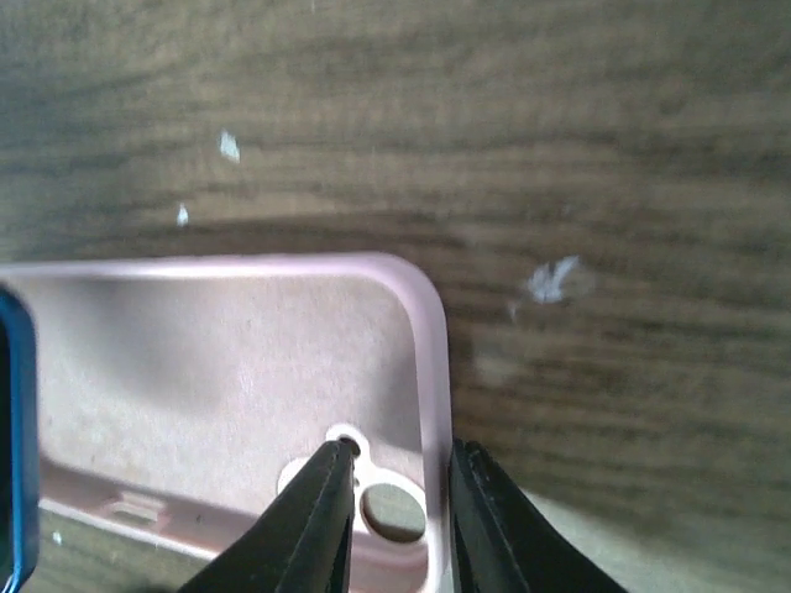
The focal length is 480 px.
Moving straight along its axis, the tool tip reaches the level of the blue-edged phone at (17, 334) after 1.0 cm.
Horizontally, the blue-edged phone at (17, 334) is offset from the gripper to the left.
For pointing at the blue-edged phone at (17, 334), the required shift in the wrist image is up.
